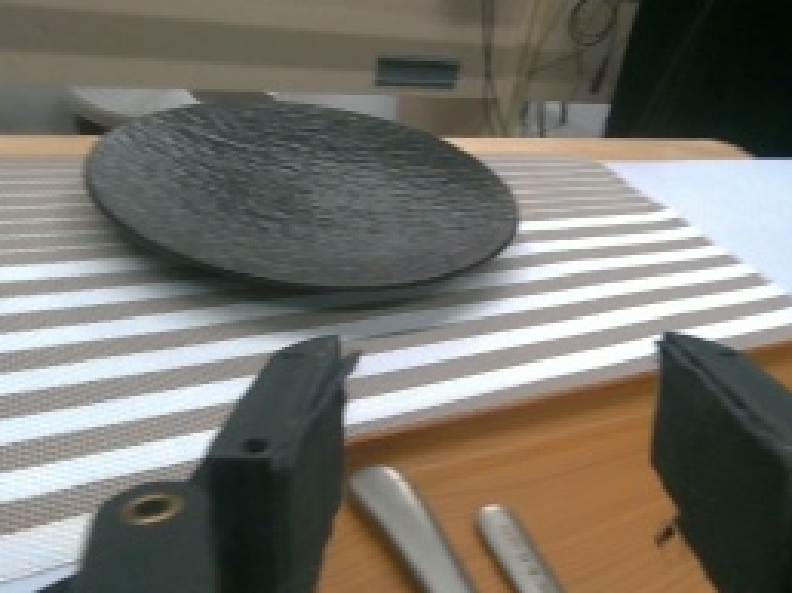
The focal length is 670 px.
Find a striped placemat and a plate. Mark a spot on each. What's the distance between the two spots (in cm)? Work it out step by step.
Striped placemat: at (19, 367), depth ≈ 21.9 cm
Plate: at (296, 195), depth ≈ 34.1 cm
Gap across the image ≈ 10.7 cm
Depth gap = 34.1 − 21.9 = 12.2 cm
Total distance = √(gap across the image² + depth gap²) = √(10.7² + 12.2²) = 16.2 cm
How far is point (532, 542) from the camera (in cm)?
19.3
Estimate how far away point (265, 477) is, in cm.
7.2
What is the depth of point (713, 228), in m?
0.437
